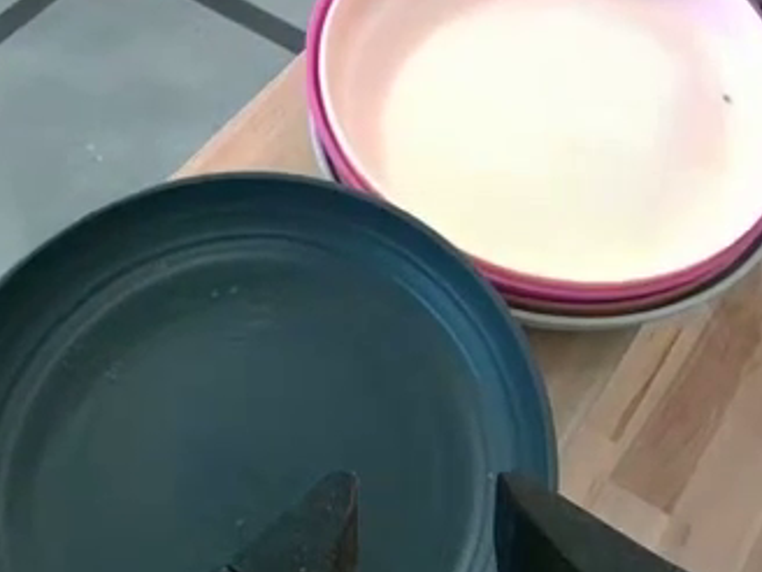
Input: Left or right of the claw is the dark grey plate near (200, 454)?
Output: left
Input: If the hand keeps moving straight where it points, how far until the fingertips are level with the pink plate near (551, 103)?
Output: 23.6cm
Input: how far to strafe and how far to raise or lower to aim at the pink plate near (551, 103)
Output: 6.6cm to the right, then 5.5cm up
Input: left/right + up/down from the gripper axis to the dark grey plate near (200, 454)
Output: 6.5cm to the left, then 5.2cm down
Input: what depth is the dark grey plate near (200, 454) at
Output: 24.5cm
